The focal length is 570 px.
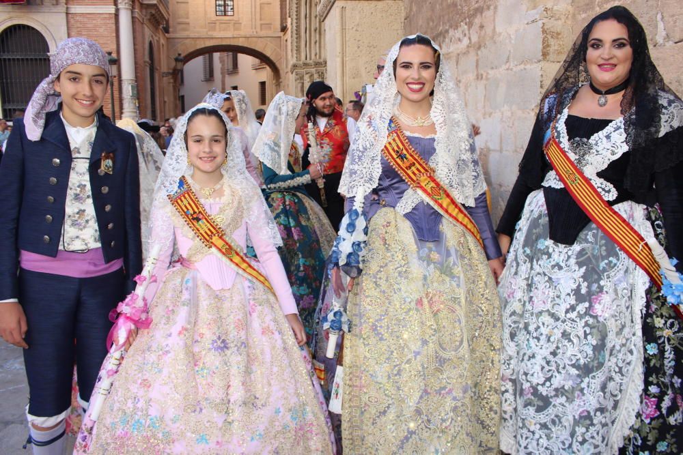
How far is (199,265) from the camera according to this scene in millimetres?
2646

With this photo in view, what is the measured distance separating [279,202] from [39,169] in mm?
1881

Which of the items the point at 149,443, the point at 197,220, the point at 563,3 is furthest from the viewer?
the point at 563,3

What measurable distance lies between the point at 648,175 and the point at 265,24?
2732cm

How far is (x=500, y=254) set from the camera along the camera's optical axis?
268cm

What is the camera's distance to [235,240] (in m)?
2.76

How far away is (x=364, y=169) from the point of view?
2.63 meters

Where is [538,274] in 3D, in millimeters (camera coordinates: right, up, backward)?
(816, -195, -2350)

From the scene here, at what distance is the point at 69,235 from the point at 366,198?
135 centimetres

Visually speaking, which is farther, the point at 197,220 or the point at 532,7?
the point at 532,7

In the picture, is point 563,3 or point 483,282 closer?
point 483,282

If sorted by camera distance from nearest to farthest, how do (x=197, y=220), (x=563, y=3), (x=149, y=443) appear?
1. (x=149, y=443)
2. (x=197, y=220)
3. (x=563, y=3)

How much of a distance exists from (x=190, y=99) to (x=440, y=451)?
125ft

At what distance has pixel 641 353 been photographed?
214 centimetres

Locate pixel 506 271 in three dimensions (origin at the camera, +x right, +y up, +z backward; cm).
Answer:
(75, -20, -258)

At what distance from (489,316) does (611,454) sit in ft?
2.29

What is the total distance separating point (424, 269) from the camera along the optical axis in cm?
249

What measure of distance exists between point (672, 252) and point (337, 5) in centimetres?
644

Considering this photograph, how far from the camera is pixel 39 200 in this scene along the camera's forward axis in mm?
2479

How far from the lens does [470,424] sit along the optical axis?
2357mm

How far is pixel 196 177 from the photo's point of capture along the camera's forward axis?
2.77 meters

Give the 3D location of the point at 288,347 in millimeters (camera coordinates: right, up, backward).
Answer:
(-238, -541, -2551)

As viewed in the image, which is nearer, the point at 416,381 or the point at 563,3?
the point at 416,381
